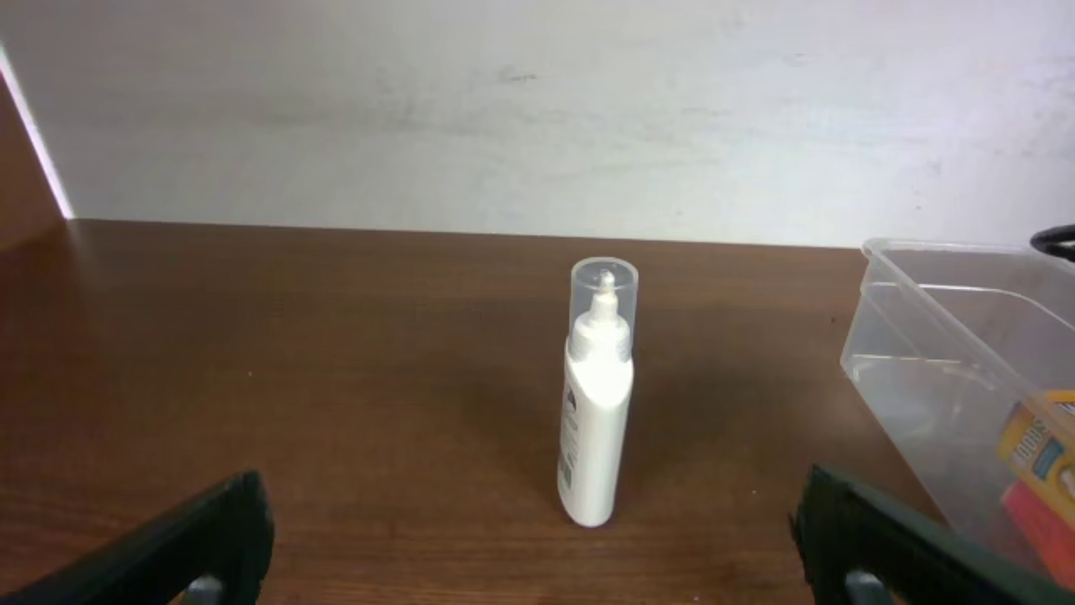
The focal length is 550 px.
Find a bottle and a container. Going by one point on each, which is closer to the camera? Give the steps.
Bottle: at (598, 367), depth: about 24.5 cm
Container: at (961, 338), depth: about 28.5 cm
Comparison: 24.5 < 28.5
Closer to the camera: bottle
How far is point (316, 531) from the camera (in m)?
0.281
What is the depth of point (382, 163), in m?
0.586
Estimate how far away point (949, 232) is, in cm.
61.2
